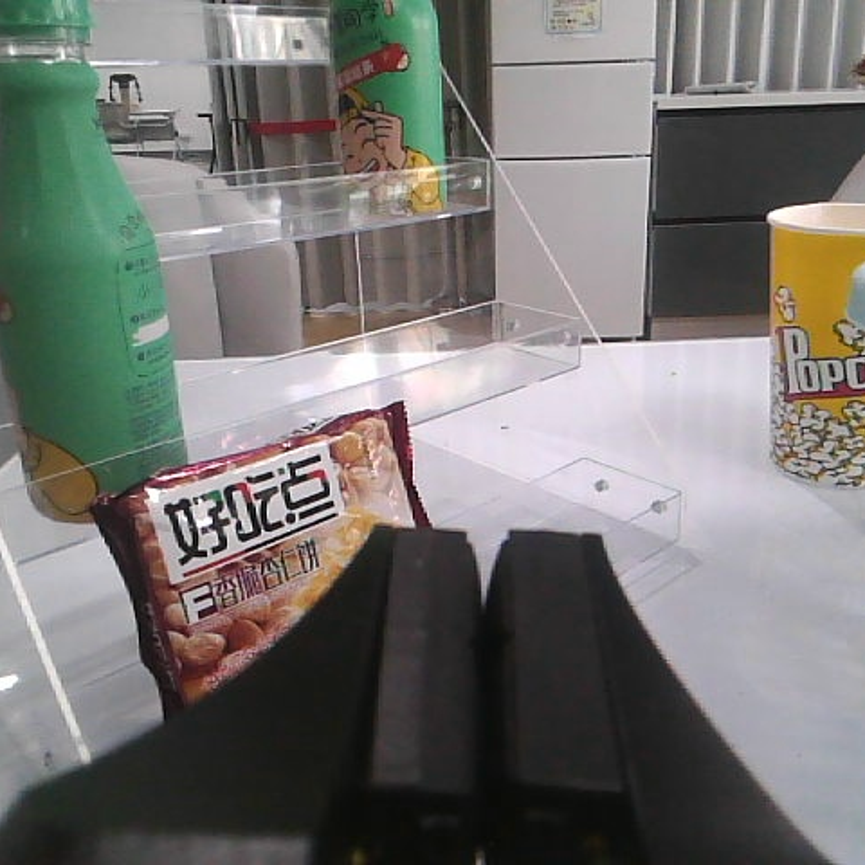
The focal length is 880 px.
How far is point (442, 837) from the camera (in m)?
0.07
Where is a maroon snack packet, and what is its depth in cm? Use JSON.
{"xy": [227, 545], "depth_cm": 34.5}
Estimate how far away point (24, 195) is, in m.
0.33
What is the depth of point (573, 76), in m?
3.20
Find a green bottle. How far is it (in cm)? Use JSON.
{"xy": [72, 274], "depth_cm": 33.3}
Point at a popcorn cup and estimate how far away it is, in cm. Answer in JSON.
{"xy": [829, 364], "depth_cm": 57.3}
